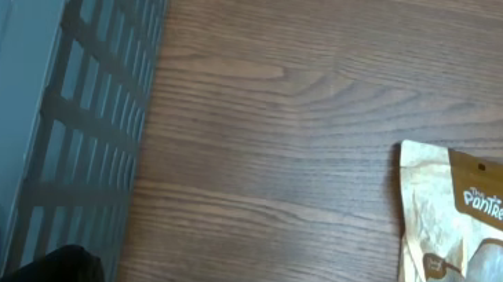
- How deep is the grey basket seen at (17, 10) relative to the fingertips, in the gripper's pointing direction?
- The grey basket seen at (17, 10): 6.4 cm.
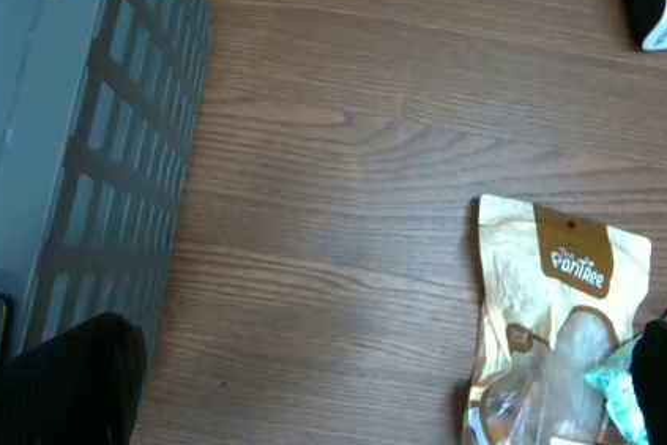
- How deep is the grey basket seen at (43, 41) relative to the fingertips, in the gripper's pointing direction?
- The grey basket seen at (43, 41): 6.5 cm.
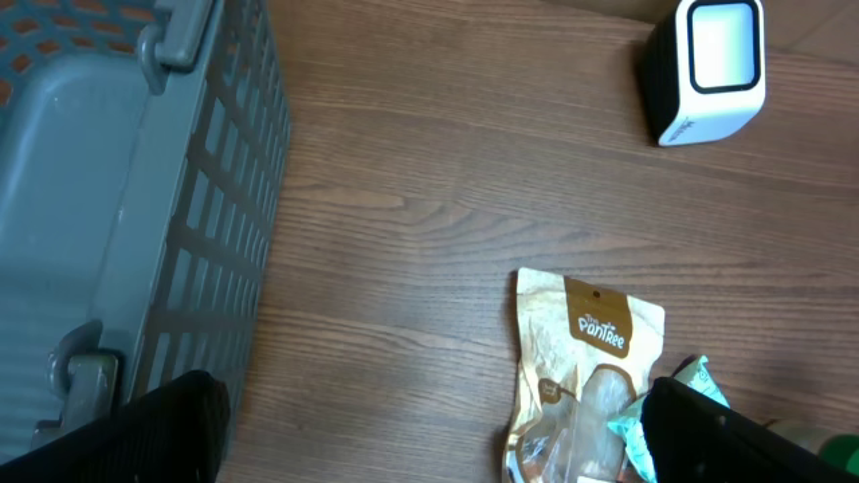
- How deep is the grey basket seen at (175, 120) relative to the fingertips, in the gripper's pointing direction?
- The grey basket seen at (175, 120): 8.1 cm.
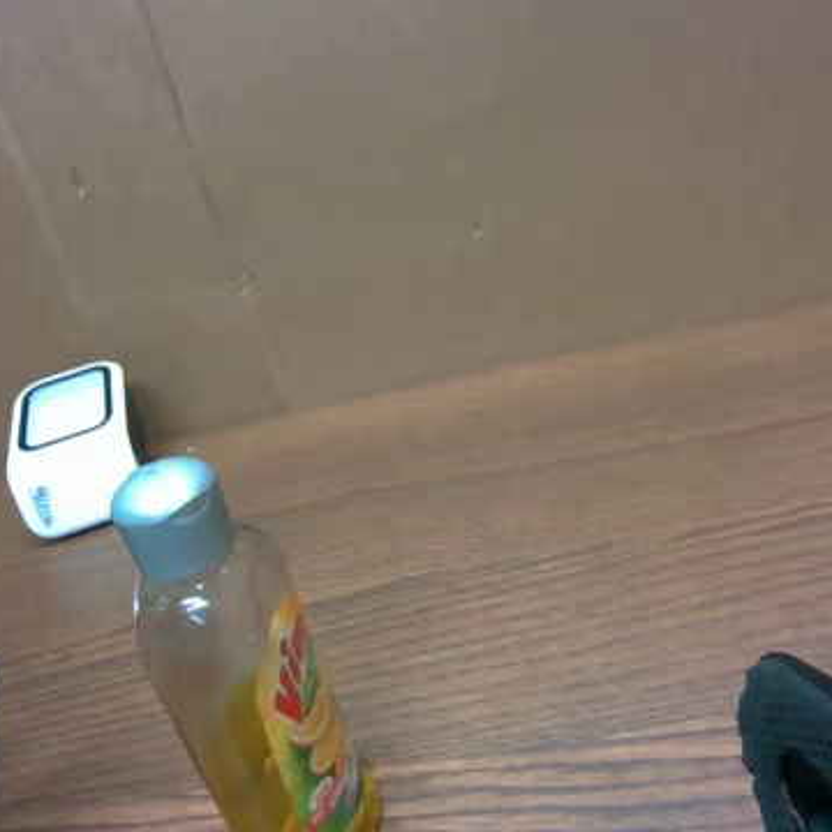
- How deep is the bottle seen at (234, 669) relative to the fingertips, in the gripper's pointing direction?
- The bottle seen at (234, 669): 9.7 cm.
